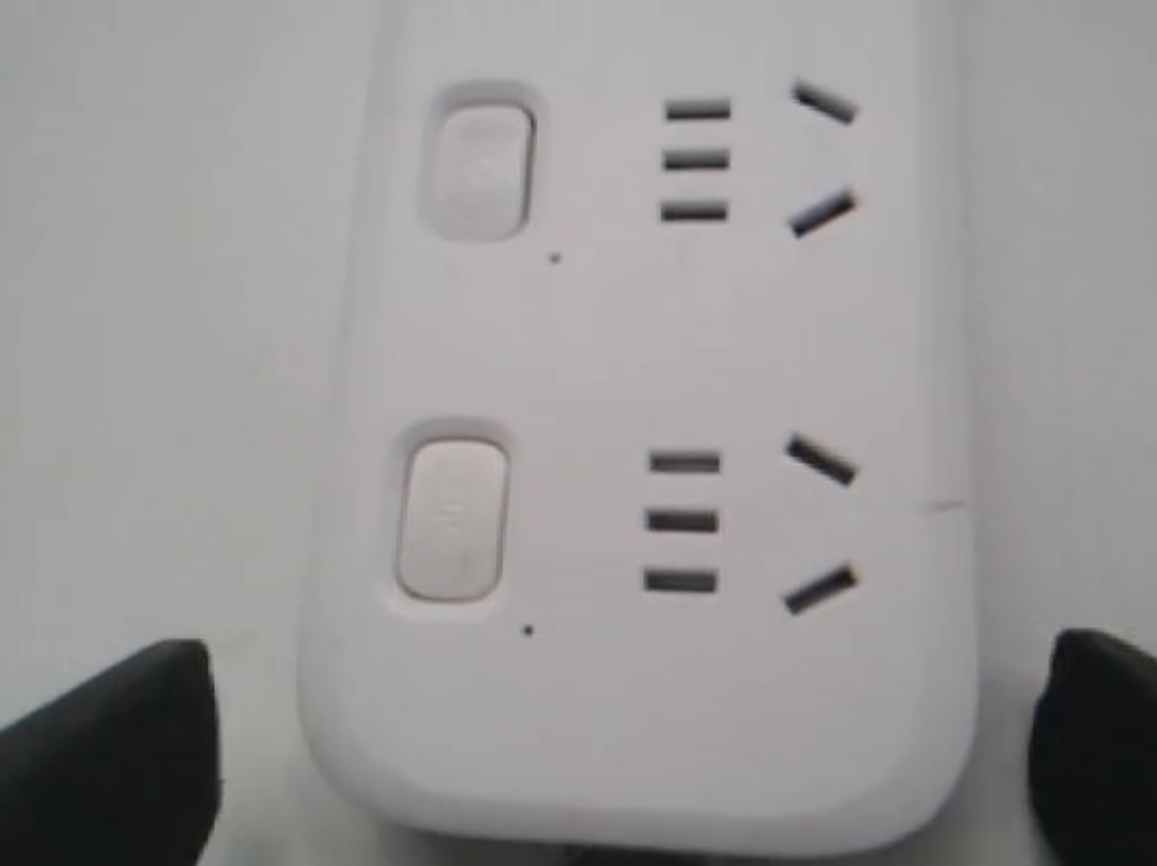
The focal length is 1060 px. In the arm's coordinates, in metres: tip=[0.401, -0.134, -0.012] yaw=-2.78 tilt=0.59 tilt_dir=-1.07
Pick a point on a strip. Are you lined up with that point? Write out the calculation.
Strip: at (648, 672)
Where the gripper would land: (636, 755)
Gap right in the picture ≈ 0.002 m
Gap up in the picture ≈ 0.009 m
Picture right, in the arm's axes = (cos(yaw), sin(yaw)) = (cos(-2.78), sin(-2.78)) = (-0.935, -0.354)
Picture up, in the arm's axes = (-sin(yaw), cos(yaw)) = (0.354, -0.935)
Move = gap right × picture right + gap up × picture up = 0.002 × (-0.935, -0.354) + 0.009 × (0.354, -0.935) = (0.001, -0.009) m
Goal = tip + move = (0.401, -0.134) + (0.001, -0.009) = (0.402, -0.143) m
Distance to move = √(0.001² + (-0.009)²) = 0.009 m
Lined up (within 0.02 m)? 0.009 < 0.02, so yes
